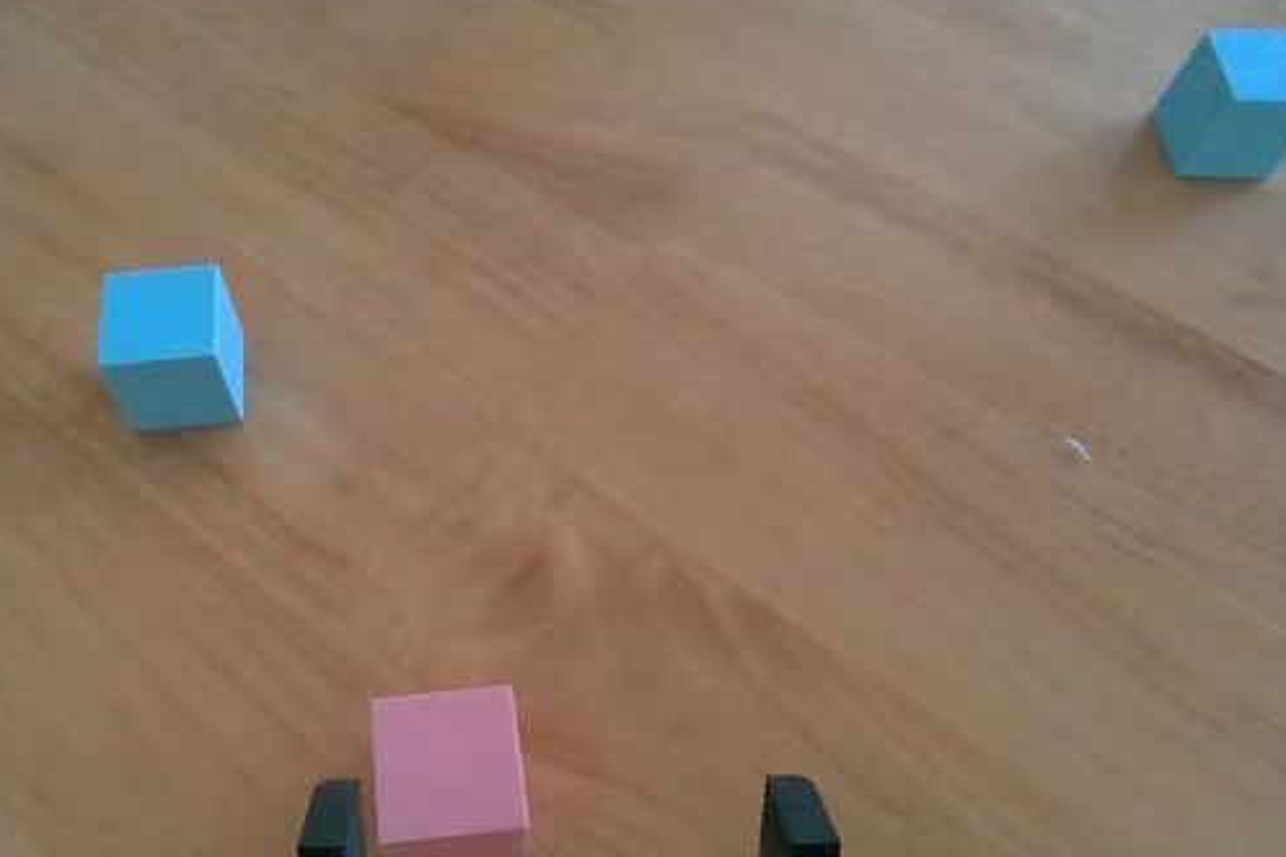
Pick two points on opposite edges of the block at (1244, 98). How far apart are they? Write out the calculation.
Real size ≈ 4.2 cm
Endpoints: (1244, 29), (1244, 177)
Size in pixels = 177 − 29 = 148 px
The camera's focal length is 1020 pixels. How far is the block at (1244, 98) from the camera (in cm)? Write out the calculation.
Distance = focal length × real size / size in pixels = 1020 × 4.2 / 148 = 28.9 cm
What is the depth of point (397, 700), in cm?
21.3
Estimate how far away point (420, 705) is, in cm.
21.2
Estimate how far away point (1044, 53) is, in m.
0.345
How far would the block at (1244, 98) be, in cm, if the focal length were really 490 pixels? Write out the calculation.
Distance = focal length × real size / size in pixels = 490 × 4.2 / 148 = 13.9 cm
